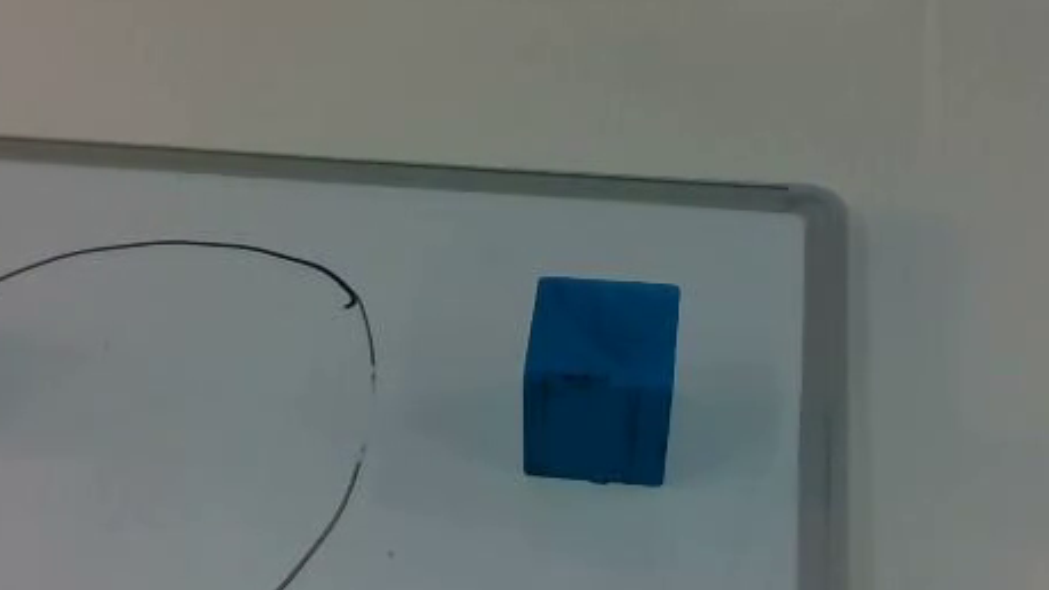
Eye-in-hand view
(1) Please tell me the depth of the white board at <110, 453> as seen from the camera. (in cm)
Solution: 49.6 cm
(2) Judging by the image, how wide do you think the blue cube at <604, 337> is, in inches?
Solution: 1.9 in
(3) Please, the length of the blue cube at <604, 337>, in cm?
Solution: 6.8 cm
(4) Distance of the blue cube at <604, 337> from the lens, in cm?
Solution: 45.6 cm
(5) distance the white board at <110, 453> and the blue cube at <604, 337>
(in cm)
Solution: 18.2 cm
